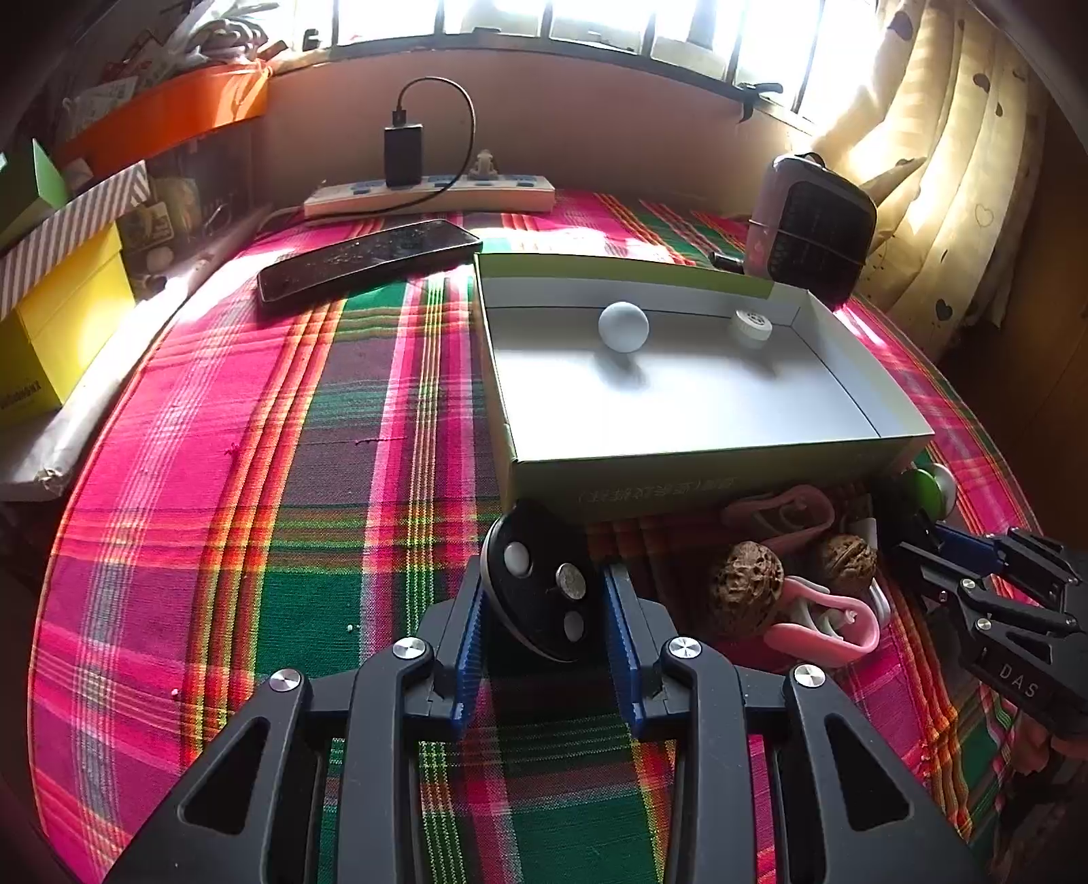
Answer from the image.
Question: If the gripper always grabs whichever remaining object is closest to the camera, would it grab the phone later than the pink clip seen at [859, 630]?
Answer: yes

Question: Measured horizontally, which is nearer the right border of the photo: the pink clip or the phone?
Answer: the pink clip

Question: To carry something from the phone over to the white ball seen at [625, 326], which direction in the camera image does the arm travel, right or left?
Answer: right

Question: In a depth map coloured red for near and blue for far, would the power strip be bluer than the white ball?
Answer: yes

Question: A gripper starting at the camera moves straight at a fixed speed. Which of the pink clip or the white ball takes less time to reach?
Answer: the pink clip

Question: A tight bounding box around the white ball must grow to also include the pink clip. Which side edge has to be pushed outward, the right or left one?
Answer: right

